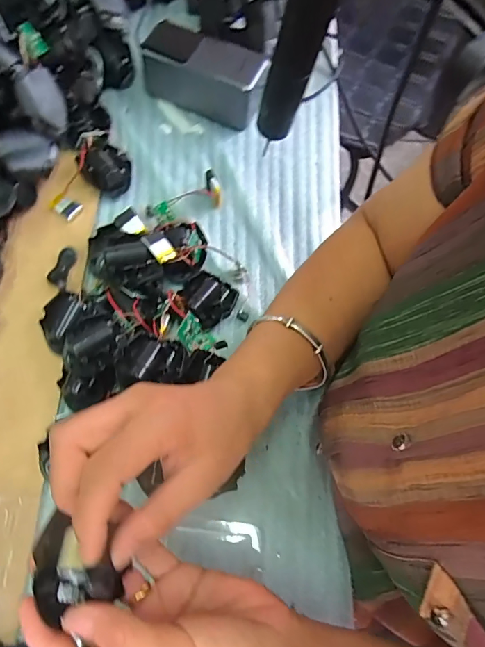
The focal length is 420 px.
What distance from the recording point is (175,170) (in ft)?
1.61

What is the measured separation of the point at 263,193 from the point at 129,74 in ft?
0.72

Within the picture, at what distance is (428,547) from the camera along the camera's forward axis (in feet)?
0.72

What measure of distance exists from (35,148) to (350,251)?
13.14 inches

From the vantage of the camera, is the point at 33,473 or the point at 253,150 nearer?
the point at 33,473

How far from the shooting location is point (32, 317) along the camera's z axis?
1.267ft

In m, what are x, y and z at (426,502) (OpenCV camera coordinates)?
(0.100, 0.100, 0.228)

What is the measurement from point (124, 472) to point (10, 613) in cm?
22.9

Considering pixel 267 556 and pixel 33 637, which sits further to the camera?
pixel 267 556

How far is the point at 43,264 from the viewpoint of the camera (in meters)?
0.42

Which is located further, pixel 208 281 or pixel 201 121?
pixel 201 121

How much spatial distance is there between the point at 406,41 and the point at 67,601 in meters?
1.25

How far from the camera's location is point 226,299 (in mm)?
420

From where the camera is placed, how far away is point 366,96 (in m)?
1.01

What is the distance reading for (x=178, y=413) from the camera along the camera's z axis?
211mm

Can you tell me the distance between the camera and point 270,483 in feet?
1.16

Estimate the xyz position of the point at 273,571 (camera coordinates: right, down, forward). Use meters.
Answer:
(0.026, 0.207, 0.322)

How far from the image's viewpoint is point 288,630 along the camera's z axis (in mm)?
205

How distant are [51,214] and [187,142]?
6.79 inches

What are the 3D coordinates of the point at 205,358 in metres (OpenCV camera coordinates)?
(-0.034, 0.033, 0.367)

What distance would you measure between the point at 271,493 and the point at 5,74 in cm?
47.2

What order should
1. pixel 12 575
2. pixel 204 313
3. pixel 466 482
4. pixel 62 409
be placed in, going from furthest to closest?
1. pixel 204 313
2. pixel 62 409
3. pixel 12 575
4. pixel 466 482

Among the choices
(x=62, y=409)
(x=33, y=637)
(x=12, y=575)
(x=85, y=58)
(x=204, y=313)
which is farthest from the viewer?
(x=85, y=58)
